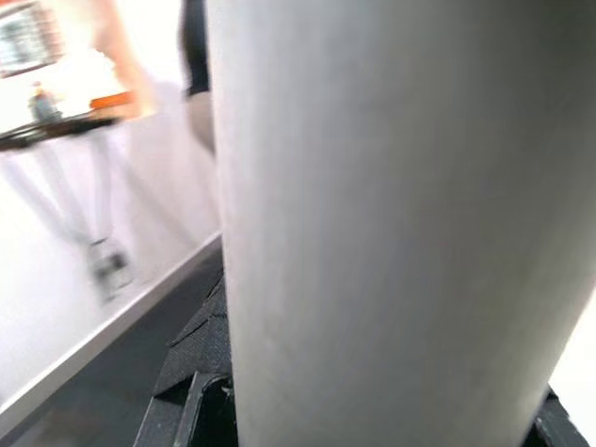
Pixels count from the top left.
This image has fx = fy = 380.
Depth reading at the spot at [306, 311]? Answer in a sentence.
The estimated depth of the spot at [306, 311] from the camera is 5.3 centimetres.
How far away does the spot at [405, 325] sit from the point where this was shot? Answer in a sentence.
Measured from the camera, the spot at [405, 325] is 5.1 centimetres away.
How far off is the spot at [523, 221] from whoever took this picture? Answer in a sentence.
The distance between the lens and the spot at [523, 221] is 4.8 centimetres.
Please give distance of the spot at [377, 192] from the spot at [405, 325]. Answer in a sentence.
A straight line from the spot at [377, 192] to the spot at [405, 325] would be 1.8 centimetres long.
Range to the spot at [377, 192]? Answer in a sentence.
From where the picture was taken, the spot at [377, 192] is about 4.7 centimetres away.
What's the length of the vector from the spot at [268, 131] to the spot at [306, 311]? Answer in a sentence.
The straight-line distance between the spot at [268, 131] and the spot at [306, 311] is 2.5 centimetres.
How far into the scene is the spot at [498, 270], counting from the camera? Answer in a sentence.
The spot at [498, 270] lies at roughly 4.9 centimetres from the camera.
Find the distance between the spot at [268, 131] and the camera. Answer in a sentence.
The photo places the spot at [268, 131] at a depth of 4.9 centimetres.
